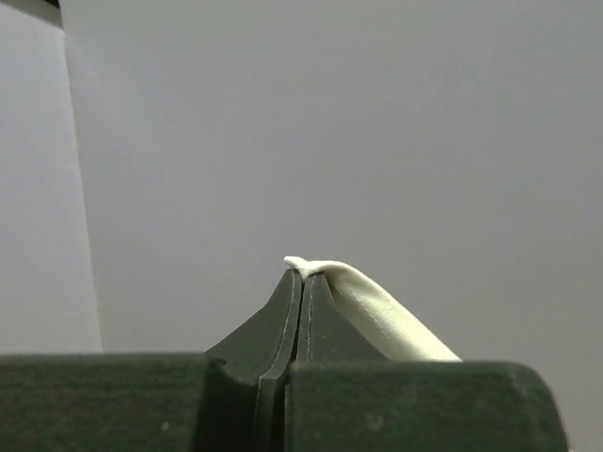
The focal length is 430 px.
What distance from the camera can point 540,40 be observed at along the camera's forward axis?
43.9 cm

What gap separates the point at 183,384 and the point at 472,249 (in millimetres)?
495

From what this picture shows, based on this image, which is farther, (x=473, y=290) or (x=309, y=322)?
(x=473, y=290)

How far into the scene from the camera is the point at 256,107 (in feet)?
1.680

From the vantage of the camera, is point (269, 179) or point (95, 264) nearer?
point (269, 179)

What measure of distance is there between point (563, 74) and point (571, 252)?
7.63 inches

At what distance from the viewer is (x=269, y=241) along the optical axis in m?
0.533

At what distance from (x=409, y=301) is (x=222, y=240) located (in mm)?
241

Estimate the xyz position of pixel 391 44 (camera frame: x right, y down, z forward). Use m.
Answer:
(0.100, -0.201, 0.471)

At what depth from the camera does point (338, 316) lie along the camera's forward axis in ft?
0.330

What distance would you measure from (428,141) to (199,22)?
302mm

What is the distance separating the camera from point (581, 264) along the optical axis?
1.519 ft

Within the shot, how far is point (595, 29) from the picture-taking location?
0.426 meters

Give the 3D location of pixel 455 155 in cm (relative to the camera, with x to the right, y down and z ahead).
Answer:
(17.2, -7.9, 47.4)

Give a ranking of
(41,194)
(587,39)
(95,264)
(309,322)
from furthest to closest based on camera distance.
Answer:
(95,264) → (41,194) → (587,39) → (309,322)

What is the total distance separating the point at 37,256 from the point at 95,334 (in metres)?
0.142

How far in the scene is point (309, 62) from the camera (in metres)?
0.492

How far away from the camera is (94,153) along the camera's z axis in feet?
1.846

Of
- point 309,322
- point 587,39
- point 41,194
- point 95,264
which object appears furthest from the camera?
point 95,264

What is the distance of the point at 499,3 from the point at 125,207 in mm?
499

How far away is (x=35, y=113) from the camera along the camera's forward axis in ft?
1.664

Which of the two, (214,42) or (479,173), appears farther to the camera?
(214,42)

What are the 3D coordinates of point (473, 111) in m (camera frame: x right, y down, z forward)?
(0.190, -0.126, 0.463)
